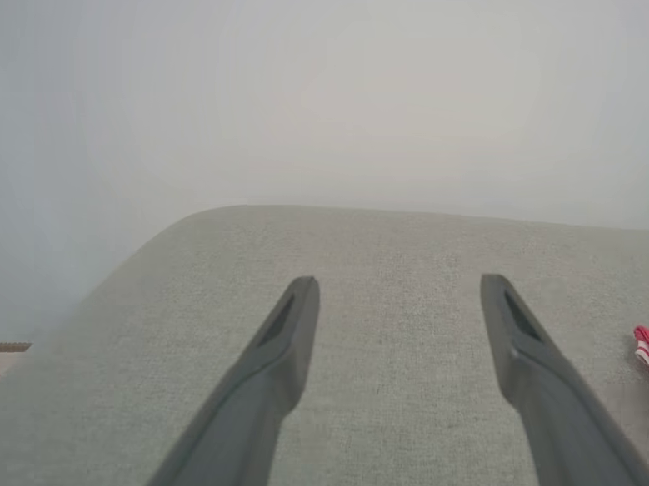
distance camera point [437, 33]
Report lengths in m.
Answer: 0.524 metres.
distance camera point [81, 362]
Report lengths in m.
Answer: 0.312 metres.
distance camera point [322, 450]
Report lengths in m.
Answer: 0.231 metres.
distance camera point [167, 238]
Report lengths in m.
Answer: 0.472 metres.
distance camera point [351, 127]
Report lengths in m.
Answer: 0.620 metres.
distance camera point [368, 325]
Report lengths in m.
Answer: 0.303 metres.
